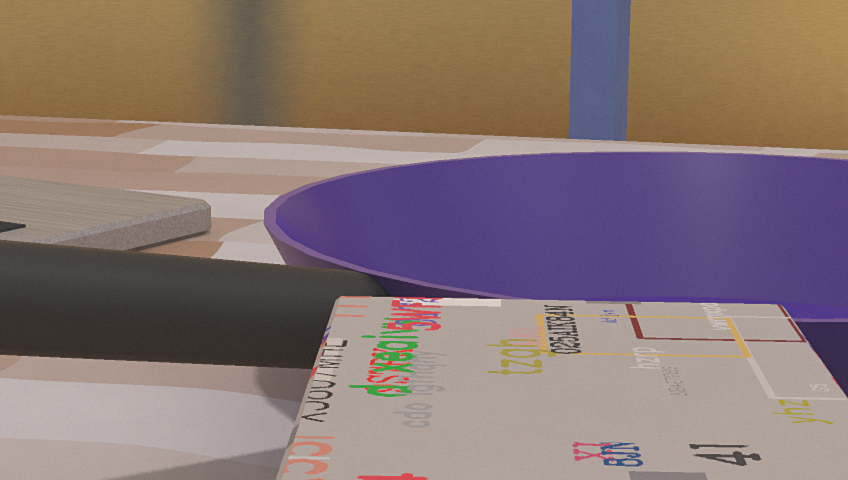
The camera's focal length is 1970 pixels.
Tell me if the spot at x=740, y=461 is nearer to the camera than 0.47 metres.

Yes.

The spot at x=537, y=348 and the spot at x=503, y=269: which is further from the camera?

spot at x=503, y=269

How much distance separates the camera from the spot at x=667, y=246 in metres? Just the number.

0.608

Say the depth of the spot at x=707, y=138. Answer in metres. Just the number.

3.481

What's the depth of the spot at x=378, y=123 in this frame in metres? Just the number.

3.288

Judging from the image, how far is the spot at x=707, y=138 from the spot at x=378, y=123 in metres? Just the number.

0.610

